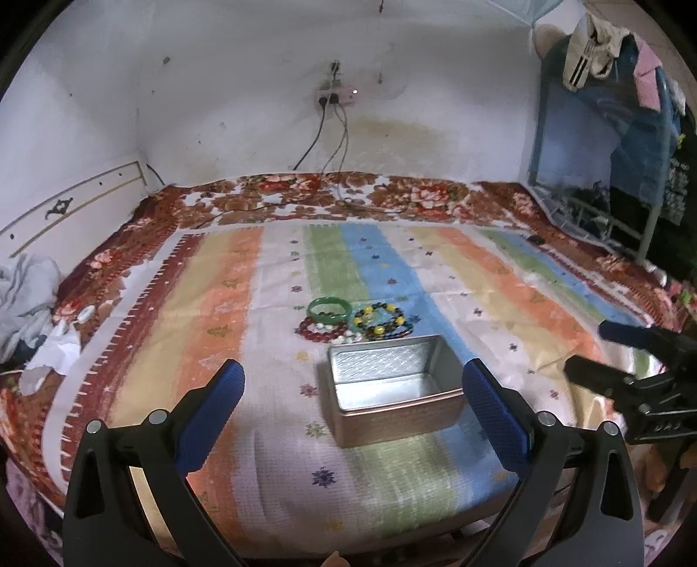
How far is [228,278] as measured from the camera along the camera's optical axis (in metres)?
0.512

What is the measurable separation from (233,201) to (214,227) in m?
0.225

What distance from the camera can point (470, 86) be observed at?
3.199 feet

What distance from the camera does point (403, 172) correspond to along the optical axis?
1.208 m

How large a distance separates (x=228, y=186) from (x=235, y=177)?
0.082m

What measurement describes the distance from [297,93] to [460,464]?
4.283 ft

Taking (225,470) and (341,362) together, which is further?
(341,362)

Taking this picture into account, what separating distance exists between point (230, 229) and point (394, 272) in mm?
512

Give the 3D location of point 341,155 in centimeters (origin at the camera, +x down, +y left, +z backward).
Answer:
(-60.7, 5.2, -112.8)

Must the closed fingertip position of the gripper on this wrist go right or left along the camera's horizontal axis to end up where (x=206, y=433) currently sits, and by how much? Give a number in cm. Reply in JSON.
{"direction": "left", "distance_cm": 5.0}

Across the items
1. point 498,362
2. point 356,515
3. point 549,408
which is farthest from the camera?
point 498,362

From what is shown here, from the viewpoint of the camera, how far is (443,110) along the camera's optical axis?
41.33 inches

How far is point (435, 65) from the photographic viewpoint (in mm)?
908

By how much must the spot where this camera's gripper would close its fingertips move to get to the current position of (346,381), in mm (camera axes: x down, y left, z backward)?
(83, 8, -192)

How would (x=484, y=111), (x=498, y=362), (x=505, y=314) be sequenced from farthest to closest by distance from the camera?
(x=484, y=111), (x=505, y=314), (x=498, y=362)

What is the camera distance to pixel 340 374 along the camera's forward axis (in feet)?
1.031

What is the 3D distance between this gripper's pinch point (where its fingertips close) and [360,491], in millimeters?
178

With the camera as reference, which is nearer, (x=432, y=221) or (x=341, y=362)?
(x=341, y=362)

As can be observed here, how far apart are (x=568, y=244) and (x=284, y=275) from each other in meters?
1.166

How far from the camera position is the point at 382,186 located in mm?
1100

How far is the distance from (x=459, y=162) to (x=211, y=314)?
1329 mm

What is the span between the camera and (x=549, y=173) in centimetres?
124.1

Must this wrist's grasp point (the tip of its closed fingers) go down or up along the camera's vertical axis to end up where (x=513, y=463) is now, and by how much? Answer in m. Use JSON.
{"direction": "down", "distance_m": 0.020}

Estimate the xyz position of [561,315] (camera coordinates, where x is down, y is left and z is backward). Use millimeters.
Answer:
(62, -460, -457)

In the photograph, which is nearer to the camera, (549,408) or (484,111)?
(549,408)

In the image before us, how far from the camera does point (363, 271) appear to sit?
0.578 m

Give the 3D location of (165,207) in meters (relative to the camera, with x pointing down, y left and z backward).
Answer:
(-0.321, 0.750, -0.846)
